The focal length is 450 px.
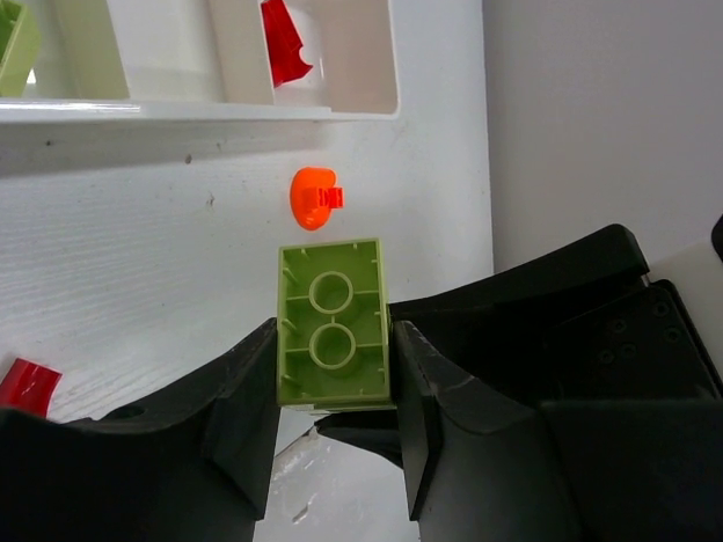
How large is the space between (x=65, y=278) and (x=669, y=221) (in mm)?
732

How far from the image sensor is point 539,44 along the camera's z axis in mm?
685

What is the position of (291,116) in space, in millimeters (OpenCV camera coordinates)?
(-36, -79, 232)

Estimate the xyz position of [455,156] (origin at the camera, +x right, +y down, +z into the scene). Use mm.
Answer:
(124, -150, 598)

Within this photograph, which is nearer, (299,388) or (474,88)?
(299,388)

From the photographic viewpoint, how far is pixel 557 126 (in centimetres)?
69.7

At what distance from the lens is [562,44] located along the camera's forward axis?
2.198 feet

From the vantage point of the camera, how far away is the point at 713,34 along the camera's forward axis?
0.579 metres

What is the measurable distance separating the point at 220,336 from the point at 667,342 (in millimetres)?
227

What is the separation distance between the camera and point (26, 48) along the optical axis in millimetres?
159

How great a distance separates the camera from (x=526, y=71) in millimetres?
702

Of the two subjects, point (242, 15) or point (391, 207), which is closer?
point (242, 15)

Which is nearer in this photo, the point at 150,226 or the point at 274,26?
the point at 150,226

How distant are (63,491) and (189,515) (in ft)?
0.095

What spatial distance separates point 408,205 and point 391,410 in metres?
0.348

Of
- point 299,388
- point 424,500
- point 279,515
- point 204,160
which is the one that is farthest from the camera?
point 279,515

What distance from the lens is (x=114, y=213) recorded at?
0.219 m

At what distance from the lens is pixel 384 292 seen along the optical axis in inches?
5.35

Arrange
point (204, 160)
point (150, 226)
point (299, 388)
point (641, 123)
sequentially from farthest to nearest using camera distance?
point (641, 123), point (204, 160), point (150, 226), point (299, 388)

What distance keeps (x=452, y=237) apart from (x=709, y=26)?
0.424 meters

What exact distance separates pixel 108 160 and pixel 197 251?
0.067m

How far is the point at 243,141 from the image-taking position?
0.288 meters

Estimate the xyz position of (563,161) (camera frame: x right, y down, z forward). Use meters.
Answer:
(0.315, -0.171, 0.704)
